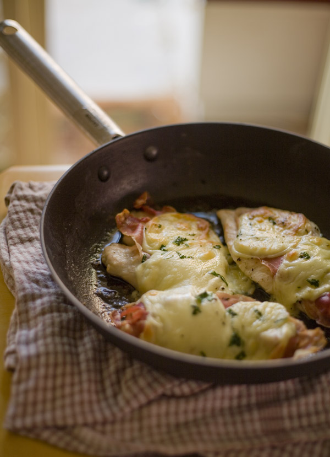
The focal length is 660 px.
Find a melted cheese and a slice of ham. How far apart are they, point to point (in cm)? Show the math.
Melted cheese: pixel (215, 325), depth ≈ 46.2 cm
Slice of ham: pixel (131, 227), depth ≈ 59.3 cm
Offset across the image ≈ 9.4 cm
Depth offset = 59.3 − 46.2 = 13.1 cm
Total distance = √(offset across the image² + depth offset²) = √(9.4² + 13.1²) = 16.1 cm
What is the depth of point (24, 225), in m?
0.578
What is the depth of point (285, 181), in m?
0.647
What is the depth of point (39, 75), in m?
0.606
